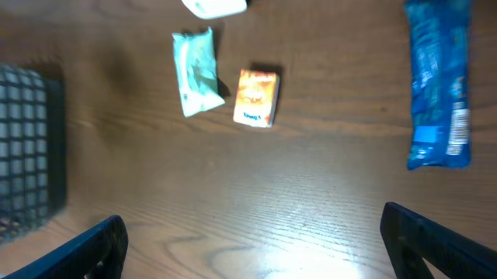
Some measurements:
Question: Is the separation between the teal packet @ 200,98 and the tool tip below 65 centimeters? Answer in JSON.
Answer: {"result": true}

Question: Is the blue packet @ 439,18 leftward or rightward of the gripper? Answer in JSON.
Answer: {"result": "right"}

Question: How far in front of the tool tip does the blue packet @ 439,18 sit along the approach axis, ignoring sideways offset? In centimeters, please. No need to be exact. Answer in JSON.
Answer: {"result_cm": 21}

